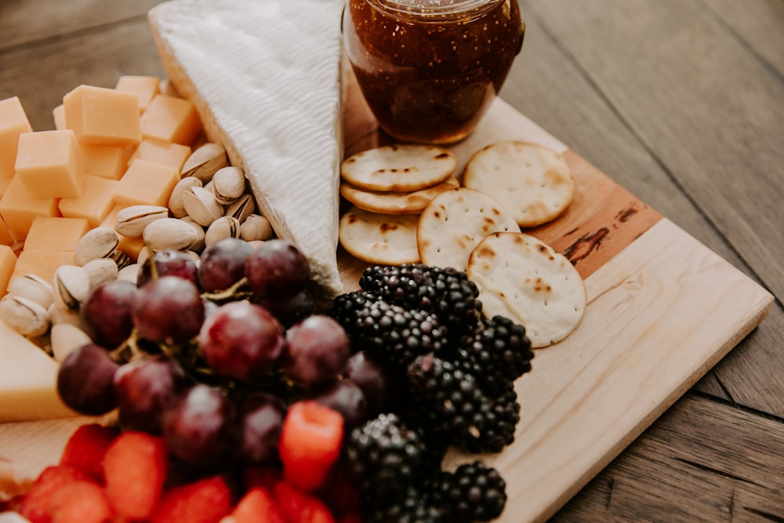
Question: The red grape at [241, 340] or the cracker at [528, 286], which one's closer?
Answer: the red grape

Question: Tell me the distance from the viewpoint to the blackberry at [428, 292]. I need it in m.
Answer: I'd say 0.325 metres.

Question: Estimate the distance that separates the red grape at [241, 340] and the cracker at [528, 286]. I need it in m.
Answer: It comes to 0.112 metres.

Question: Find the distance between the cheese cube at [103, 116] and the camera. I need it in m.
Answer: The depth is 0.378 metres.

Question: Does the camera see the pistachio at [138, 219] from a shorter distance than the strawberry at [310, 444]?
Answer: No.

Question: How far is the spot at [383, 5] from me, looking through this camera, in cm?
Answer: Approximately 35.3 centimetres.

